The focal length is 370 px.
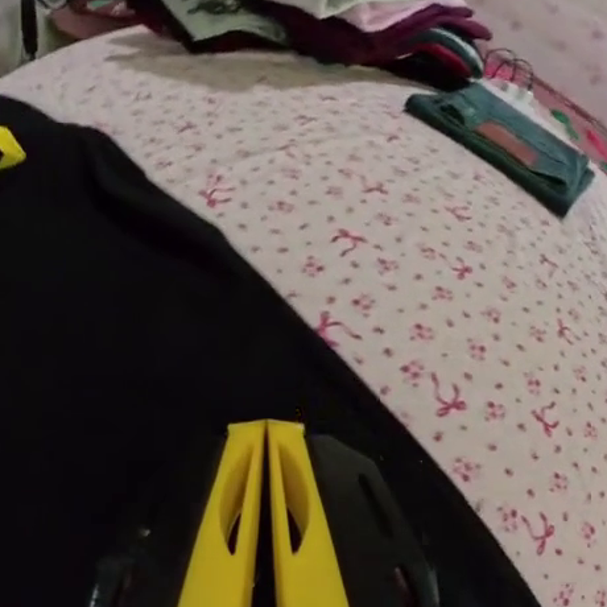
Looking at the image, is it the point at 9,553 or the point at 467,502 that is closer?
the point at 9,553

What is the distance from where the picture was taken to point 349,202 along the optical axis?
33.2 centimetres

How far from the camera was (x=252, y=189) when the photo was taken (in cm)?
31.9

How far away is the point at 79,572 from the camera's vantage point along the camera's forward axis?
0.392 feet

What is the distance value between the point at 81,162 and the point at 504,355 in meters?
0.391

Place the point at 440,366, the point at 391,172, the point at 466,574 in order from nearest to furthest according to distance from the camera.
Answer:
the point at 466,574 < the point at 440,366 < the point at 391,172

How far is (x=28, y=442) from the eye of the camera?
5.97 inches

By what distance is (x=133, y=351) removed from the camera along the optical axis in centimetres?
19.7

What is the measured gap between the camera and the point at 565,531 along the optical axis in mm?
189

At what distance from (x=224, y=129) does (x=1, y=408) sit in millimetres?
338

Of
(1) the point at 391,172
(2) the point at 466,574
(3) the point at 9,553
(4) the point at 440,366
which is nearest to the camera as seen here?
(3) the point at 9,553

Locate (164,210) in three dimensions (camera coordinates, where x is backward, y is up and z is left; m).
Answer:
(-0.267, 0.074, 0.100)

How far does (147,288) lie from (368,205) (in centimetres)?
20.7

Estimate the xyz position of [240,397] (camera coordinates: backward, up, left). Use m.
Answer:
(-0.193, -0.050, 0.034)

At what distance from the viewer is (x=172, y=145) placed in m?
0.350

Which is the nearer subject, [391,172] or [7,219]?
[7,219]

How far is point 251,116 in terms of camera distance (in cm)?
41.0

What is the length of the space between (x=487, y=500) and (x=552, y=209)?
418mm

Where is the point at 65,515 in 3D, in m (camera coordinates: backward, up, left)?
(-0.135, -0.097, 0.118)

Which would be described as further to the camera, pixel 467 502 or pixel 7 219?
pixel 7 219

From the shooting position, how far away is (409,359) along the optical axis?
0.241 m

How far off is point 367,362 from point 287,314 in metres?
0.059

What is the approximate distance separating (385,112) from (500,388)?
404 mm
